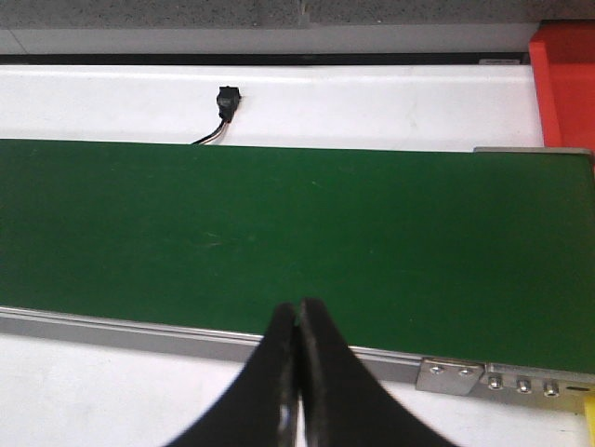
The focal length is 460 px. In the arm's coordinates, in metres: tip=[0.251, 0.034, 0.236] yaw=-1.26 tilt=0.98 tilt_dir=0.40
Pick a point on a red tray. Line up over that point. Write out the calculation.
Red tray: pixel (565, 84)
Going straight down, the gripper lands at: (347, 442)
Offset right in the image ≈ 0.225 m
Offset up in the image ≈ 0.309 m
Image right, in the arm's axes = (cos(yaw), sin(yaw)) = (cos(-1.26), sin(-1.26)) = (0.306, -0.952)
Image up, in the arm's axes = (-sin(yaw), cos(yaw)) = (0.952, 0.306)
Move = offset right × image right + offset up × image up = 0.225 × (0.306, -0.952) + 0.309 × (0.952, 0.306) = (0.363, -0.120) m
Goal = tip + move = (0.251, 0.034) + (0.363, -0.120) = (0.614, -0.086) m
Length of the move = √(0.363² + (-0.120)²) = 0.382 m
Lined up already (within 0.02 m)? 0.382 ≥ 0.02, so no
